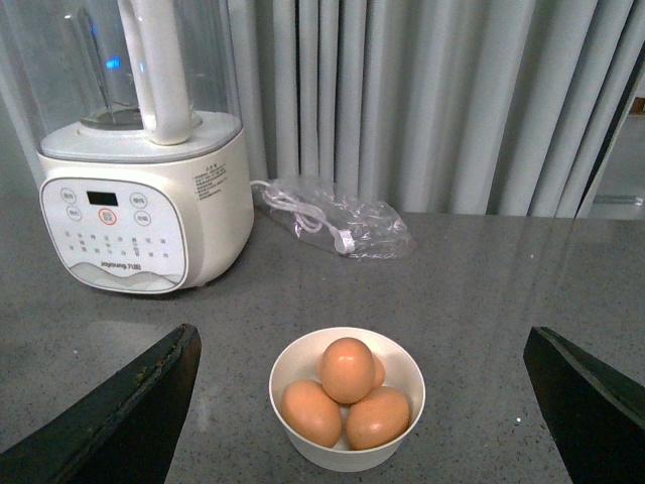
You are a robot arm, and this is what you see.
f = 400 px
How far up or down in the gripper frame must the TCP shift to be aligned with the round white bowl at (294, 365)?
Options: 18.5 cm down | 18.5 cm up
18.5 cm down
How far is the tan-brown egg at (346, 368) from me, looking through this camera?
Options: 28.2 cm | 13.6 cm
28.2 cm
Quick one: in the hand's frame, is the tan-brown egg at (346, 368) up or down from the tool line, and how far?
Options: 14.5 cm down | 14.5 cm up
14.5 cm down
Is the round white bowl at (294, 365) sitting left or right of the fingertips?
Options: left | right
left
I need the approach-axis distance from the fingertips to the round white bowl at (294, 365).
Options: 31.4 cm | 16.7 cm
16.7 cm
